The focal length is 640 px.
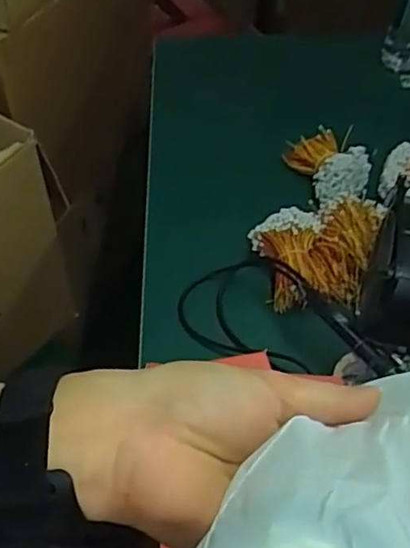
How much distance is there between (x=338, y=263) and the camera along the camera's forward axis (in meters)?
0.77

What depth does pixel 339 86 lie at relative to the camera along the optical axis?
1.29 m

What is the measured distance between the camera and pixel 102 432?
0.732 feet

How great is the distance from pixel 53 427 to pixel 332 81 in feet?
3.87

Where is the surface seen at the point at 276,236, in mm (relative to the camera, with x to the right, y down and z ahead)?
(83, -43, 773)

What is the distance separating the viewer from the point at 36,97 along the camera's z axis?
1.99 m

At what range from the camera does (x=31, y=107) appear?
2.03m

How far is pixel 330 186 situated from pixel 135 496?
68.1cm

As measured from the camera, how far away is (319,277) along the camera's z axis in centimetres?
76.6

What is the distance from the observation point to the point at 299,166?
906mm

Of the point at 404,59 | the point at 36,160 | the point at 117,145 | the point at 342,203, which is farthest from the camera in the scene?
the point at 117,145

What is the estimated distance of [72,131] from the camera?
2.05 metres

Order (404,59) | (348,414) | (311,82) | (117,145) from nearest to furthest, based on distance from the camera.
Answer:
(348,414) < (404,59) < (311,82) < (117,145)

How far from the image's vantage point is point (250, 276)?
0.77 metres

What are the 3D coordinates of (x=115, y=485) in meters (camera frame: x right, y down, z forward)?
(-0.031, 0.074, 0.216)

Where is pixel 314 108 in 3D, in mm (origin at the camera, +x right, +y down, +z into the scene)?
(223, -338, 1389)

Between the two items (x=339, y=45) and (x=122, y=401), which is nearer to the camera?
(x=122, y=401)

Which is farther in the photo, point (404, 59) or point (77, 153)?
point (77, 153)

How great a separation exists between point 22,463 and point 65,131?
77.42 inches

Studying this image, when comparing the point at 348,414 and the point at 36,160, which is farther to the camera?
the point at 36,160

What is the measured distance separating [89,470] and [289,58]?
4.047ft

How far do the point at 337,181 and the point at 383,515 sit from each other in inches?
27.44

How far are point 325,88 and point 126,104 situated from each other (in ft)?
2.53
